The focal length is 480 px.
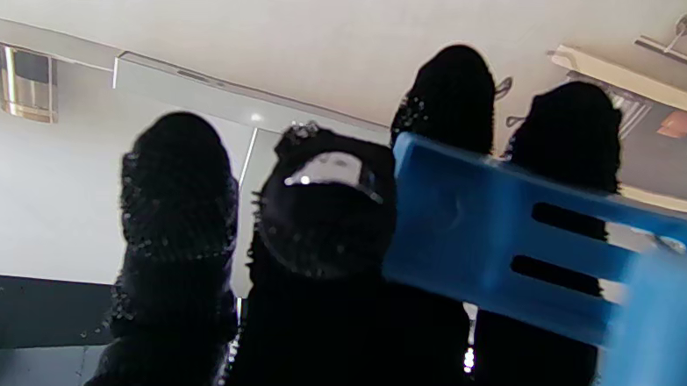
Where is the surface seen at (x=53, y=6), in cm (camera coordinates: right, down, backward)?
(-34.7, -22.6, -59.7)

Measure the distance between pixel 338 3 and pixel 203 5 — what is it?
0.544 ft

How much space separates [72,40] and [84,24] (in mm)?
30

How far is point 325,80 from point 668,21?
1.610 feet

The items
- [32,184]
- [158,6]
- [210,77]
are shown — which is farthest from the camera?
[32,184]

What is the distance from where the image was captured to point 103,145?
0.74 metres

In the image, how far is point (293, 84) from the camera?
0.68 meters

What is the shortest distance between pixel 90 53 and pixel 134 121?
11.1 cm

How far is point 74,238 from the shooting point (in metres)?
0.89

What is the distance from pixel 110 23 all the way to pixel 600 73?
2.217ft

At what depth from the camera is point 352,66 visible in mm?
661

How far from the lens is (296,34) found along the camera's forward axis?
0.63 metres

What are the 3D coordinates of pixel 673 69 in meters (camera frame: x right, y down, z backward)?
(0.501, -0.187, -0.672)

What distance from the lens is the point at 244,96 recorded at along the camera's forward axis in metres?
0.68

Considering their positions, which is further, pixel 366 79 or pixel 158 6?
pixel 366 79

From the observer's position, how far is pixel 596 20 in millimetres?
616

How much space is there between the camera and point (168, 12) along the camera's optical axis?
0.60m

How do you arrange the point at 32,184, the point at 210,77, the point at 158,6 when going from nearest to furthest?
the point at 158,6 → the point at 210,77 → the point at 32,184

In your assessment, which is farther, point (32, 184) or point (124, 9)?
point (32, 184)

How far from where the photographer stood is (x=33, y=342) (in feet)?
7.76

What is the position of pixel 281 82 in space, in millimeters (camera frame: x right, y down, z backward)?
(-86, -156, -677)

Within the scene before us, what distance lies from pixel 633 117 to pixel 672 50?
122 mm

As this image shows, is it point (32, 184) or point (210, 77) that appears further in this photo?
point (32, 184)
